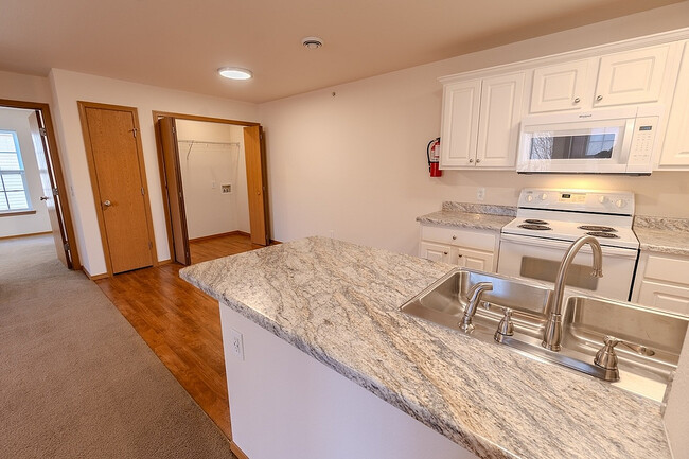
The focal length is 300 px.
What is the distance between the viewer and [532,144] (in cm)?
232

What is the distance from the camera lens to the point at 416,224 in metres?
3.41

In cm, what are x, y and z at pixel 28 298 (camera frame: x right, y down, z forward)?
(-342, 74, 322)

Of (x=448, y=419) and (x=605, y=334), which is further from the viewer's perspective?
(x=605, y=334)

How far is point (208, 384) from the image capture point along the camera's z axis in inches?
78.4

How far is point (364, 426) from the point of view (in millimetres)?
867

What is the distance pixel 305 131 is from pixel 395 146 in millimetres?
1589

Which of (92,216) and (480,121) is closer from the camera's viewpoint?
(480,121)

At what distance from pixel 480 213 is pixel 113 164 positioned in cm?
430

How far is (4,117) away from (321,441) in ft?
27.1

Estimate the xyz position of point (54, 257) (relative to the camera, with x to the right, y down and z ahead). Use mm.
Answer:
(-4540, 432, 4668)

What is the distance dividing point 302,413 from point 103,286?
365 centimetres

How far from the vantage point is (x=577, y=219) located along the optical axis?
2.40 m

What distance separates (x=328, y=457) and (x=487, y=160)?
2.46 metres

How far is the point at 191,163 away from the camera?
17.6 feet

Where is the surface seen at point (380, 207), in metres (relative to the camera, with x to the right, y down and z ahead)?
(0.44, -0.28, 3.70)

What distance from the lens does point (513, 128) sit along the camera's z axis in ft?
7.95

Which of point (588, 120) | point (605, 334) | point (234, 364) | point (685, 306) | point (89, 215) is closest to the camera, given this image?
point (605, 334)

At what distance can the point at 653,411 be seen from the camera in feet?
1.89

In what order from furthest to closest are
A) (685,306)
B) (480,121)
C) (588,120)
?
(480,121)
(588,120)
(685,306)

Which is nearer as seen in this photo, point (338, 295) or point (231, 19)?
point (338, 295)

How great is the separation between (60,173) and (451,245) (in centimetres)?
463

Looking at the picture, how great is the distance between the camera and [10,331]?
8.47 feet
